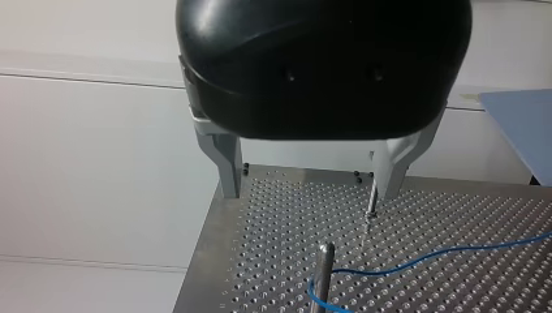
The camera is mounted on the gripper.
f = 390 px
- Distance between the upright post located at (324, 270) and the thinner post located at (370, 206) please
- 0.369 m.
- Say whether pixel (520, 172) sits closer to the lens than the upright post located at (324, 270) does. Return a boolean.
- False
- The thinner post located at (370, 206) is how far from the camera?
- 0.621 m.
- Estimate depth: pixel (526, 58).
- 1.308 m.
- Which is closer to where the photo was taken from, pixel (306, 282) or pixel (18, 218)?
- Pixel (306, 282).
